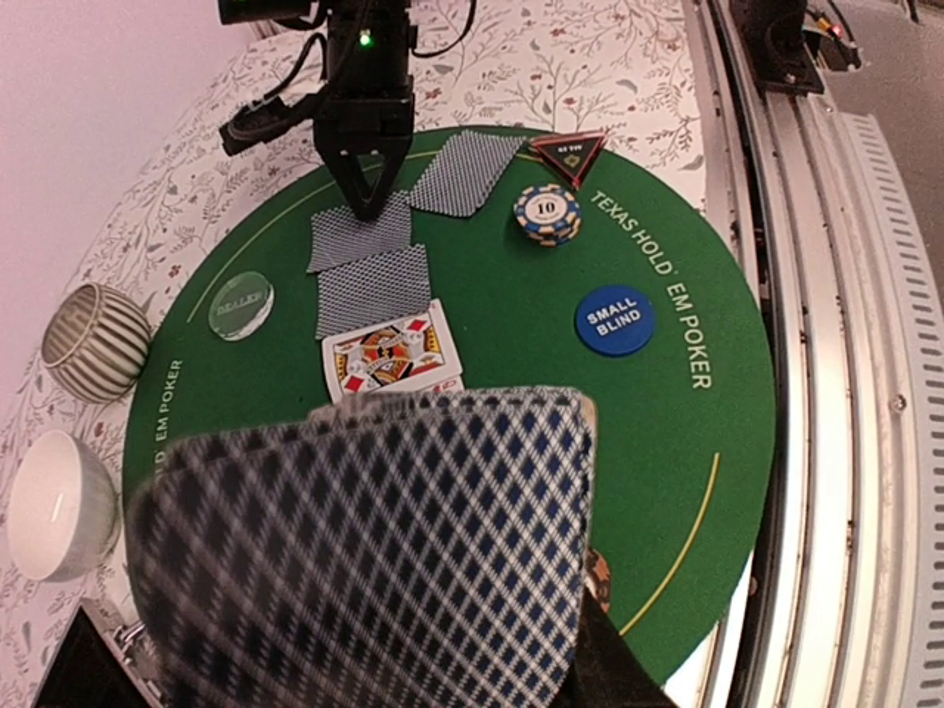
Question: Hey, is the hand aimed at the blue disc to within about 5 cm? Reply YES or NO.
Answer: NO

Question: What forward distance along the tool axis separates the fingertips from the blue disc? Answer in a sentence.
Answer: Along where the gripper points, the separation between its tips and the blue disc is 20.5 cm.

